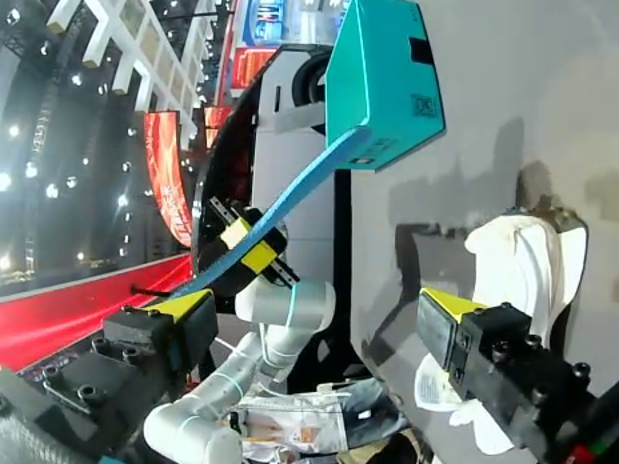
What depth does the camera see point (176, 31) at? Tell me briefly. 5.57 m, roughly.
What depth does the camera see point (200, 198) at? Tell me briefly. 2.57 m, roughly.
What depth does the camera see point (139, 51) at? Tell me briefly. 4.93 m, roughly.
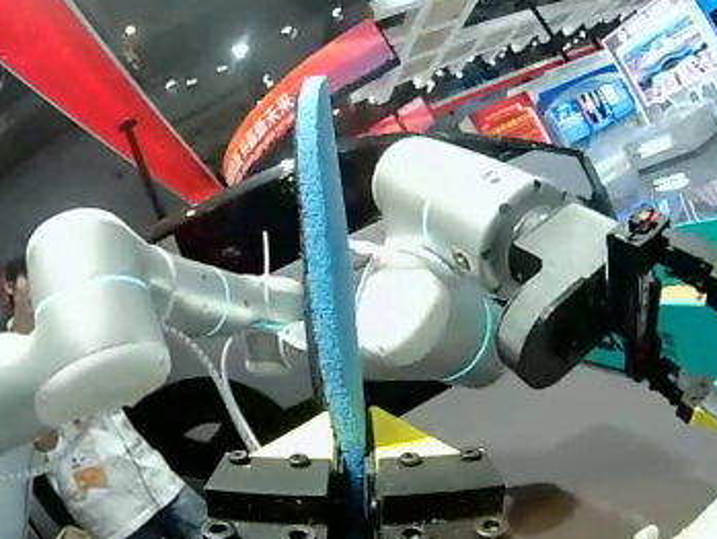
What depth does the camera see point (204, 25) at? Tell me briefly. 5.43 m, roughly.
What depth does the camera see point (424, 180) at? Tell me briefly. 0.37 m, roughly.
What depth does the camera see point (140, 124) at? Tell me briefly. 6.19 m, roughly.
